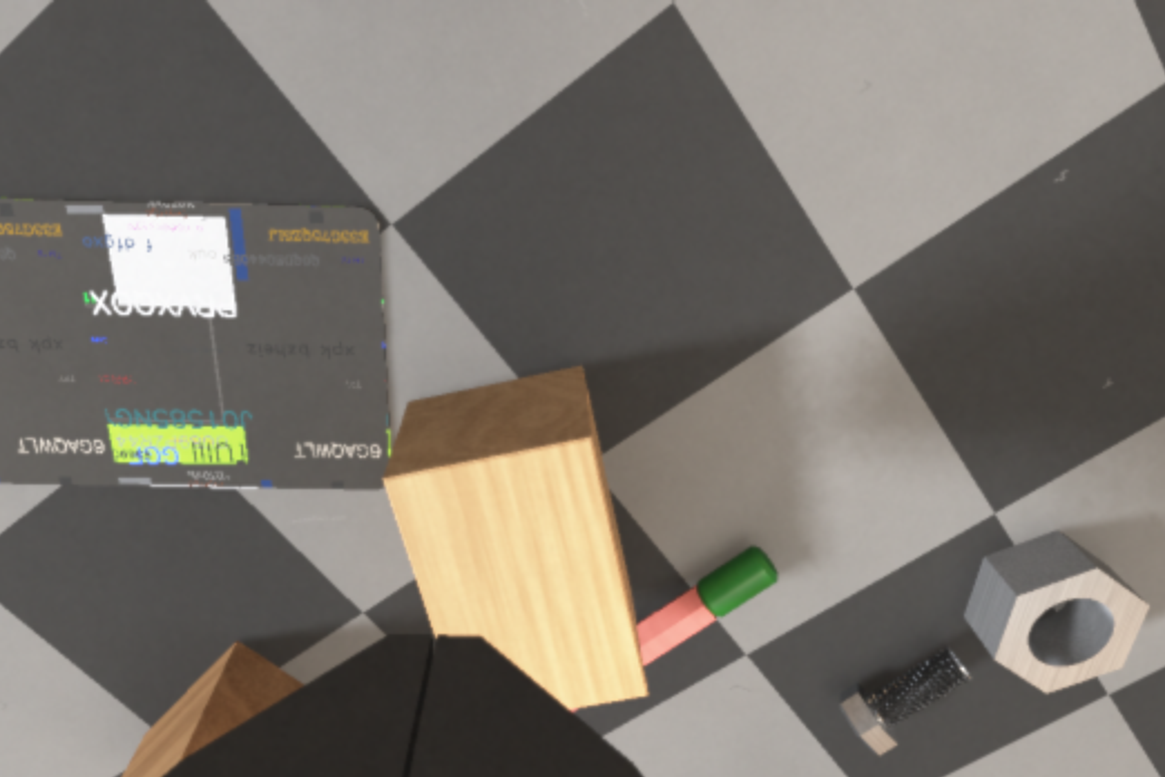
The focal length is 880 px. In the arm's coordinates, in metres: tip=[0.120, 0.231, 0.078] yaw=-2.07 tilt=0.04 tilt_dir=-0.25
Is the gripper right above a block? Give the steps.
Block: pixel (521, 532)
Where the gripper would land: (454, 560)
Offset right in the image ≈ 0.011 m
Offset up in the image ≈ 0.006 m
Image right, in the arm's axes = (cos(yaw), sin(yaw)) = (cos(-2.07), sin(-2.07)) = (-0.479, -0.878)
Image up, in the arm's axes = (-sin(yaw), cos(yaw)) = (0.878, -0.479)
Move = offset right × image right + offset up × image up = 0.011 × (-0.479, -0.878) + 0.006 × (0.878, -0.479) = (0.000, -0.013) m
New position = tip + move = (0.120, 0.231) + (0.000, -0.013) = (0.120, 0.218) m
Length of the move = √(0.000² + (-0.013)²) = 0.013 m
Lined up (within 0.02 m)? 0.013 < 0.02, so yes
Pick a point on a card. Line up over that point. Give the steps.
Card: pixel (139, 340)
Where the gripper would land: (454, 560)
Offset right in the image ≈ -0.057 m
Offset up in the image ≈ 0.026 m
Image right, in the arm's axes = (cos(yaw), sin(yaw)) = (cos(-2.07), sin(-2.07)) = (-0.479, -0.878)
Image up, in the arm's axes = (-sin(yaw), cos(yaw)) = (0.878, -0.479)
Move = offset right × image right + offset up × image up = -0.057 × (-0.479, -0.878) + 0.026 × (0.878, -0.479) = (0.050, 0.038) m
New position = tip + move = (0.120, 0.231) + (0.050, 0.038) = (0.170, 0.269) m
Length of the move = √(0.050² + 0.038²) = 0.063 m
Lined up already (within 0.02 m)? 0.063 ≥ 0.02, so no
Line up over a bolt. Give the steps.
Bolt: pixel (900, 699)
Where the gripper would land: (454, 560)
Offset right in the image ≈ 0.089 m
Offset up in the image ≈ -0.047 m
Image right, in the arm's axes = (cos(yaw), sin(yaw)) = (cos(-2.07), sin(-2.07)) = (-0.479, -0.878)
Image up, in the arm's axes = (-sin(yaw), cos(yaw)) = (0.878, -0.479)
Move = offset right × image right + offset up × image up = 0.089 × (-0.479, -0.878) + (-0.047) × (0.878, -0.479) = (-0.084, -0.056) m
New position = tip + move = (0.120, 0.231) + (-0.084, -0.056) = (0.036, 0.175) m
Length of the move = √((-0.084)² + (-0.056)²) = 0.101 m
Lined up already (within 0.02 m)? 0.101 ≥ 0.02, so no
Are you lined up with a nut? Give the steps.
Nut: pixel (1067, 630)
Where the gripper would land: (454, 560)
Offset right in the image ≈ 0.122 m
Offset up in the image ≈ -0.031 m
Image right, in the arm's axes = (cos(yaw), sin(yaw)) = (cos(-2.07), sin(-2.07)) = (-0.479, -0.878)
Image up, in the arm's axes = (-sin(yaw), cos(yaw)) = (0.878, -0.479)
Move = offset right × image right + offset up × image up = 0.122 × (-0.479, -0.878) + (-0.031) × (0.878, -0.479) = (-0.086, -0.092) m
New position = tip + move = (0.120, 0.231) + (-0.086, -0.092) = (0.034, 0.139) m
Length of the move = √((-0.086)² + (-0.092)²) = 0.126 m
Lined up (within 0.02 m)? 0.126 ≥ 0.02, so no
